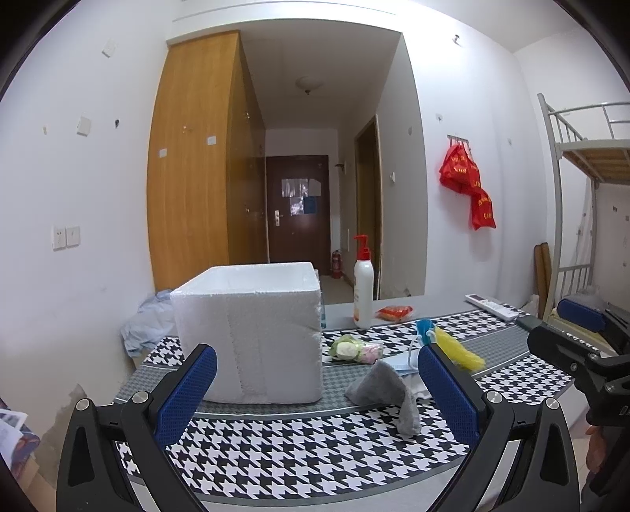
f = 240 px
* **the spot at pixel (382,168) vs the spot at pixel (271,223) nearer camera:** the spot at pixel (382,168)
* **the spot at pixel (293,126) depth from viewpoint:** 3.5 metres
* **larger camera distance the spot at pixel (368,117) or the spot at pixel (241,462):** the spot at pixel (368,117)
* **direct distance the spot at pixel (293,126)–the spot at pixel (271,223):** 1.7 metres
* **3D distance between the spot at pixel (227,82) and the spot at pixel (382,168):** 1.5 metres
